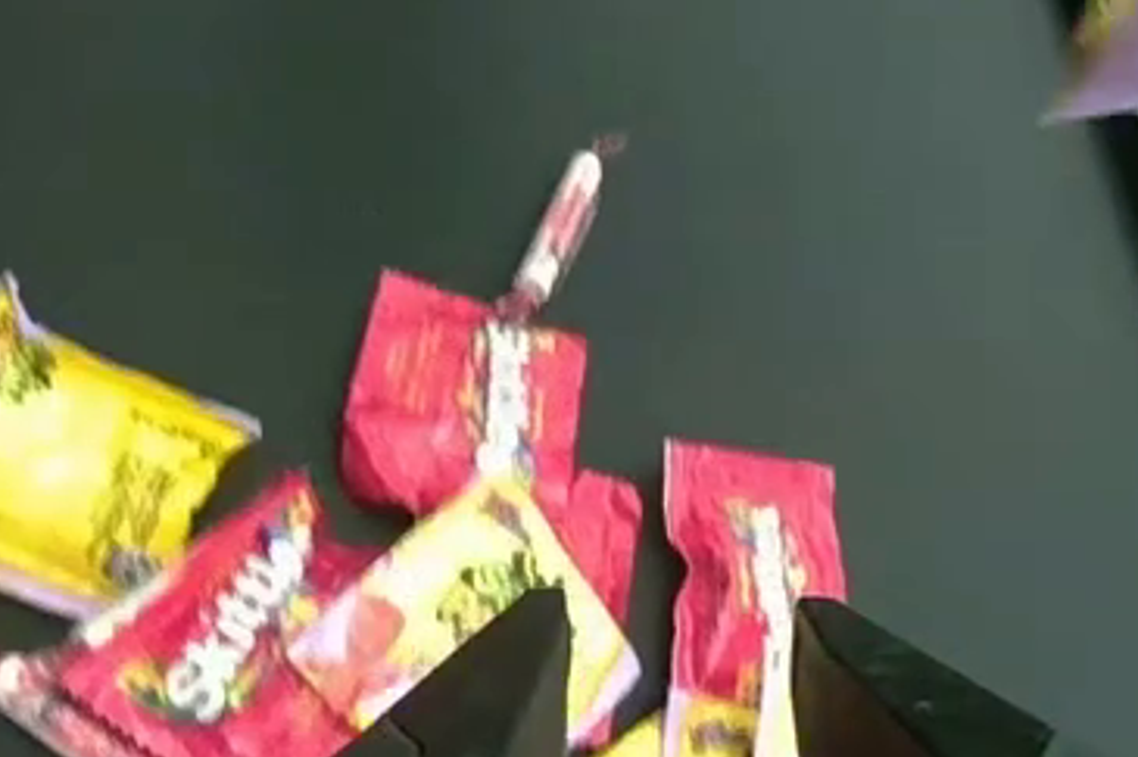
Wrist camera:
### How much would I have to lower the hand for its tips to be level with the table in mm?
188

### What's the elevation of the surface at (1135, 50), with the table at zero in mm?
187

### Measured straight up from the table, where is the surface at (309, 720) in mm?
19

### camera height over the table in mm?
283

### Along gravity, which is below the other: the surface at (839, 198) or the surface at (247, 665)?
surface at (839, 198)

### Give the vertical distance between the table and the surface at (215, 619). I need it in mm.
22

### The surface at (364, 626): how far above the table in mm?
28

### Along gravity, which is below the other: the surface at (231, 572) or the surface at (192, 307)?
surface at (192, 307)

